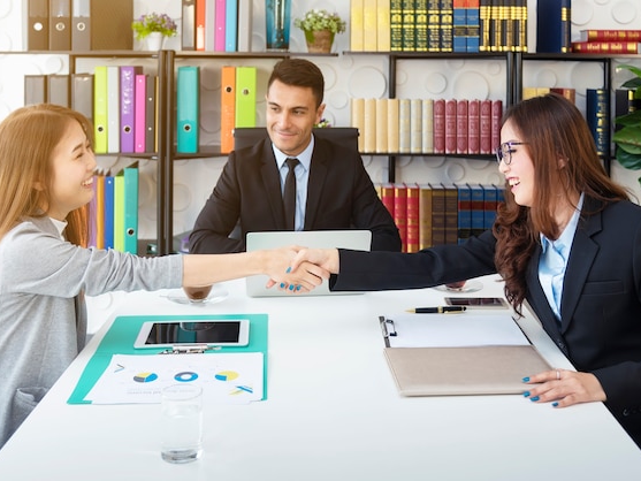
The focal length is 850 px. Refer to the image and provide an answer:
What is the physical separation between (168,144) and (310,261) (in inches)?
74.3

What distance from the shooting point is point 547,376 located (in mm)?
1441

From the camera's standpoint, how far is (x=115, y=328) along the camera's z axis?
6.10 feet

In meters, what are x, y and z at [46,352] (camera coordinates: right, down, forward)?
(-0.56, 0.23, 1.73)

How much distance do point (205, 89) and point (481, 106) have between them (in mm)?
1262

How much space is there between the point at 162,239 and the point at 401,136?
3.78 feet

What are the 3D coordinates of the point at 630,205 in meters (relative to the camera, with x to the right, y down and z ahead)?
(0.65, -0.07, 1.78)

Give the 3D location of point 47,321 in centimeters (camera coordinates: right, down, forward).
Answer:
(-56, 17, 175)

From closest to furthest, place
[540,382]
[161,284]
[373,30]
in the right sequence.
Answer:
[540,382], [161,284], [373,30]

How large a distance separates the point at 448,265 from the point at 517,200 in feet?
0.85

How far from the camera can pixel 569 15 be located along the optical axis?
3739 millimetres

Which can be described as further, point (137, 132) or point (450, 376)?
point (137, 132)

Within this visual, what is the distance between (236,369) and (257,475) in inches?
18.0

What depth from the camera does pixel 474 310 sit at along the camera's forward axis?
2.05 metres

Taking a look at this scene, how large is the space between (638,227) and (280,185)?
1.53m

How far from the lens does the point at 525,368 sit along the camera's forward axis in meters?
1.52

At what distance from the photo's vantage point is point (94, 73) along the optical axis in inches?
150

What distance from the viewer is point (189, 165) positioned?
4047 mm

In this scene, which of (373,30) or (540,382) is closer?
(540,382)

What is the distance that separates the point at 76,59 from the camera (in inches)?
156

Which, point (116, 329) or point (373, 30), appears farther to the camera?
point (373, 30)

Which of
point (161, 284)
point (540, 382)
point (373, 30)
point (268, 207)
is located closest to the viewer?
point (540, 382)

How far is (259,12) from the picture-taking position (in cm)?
394
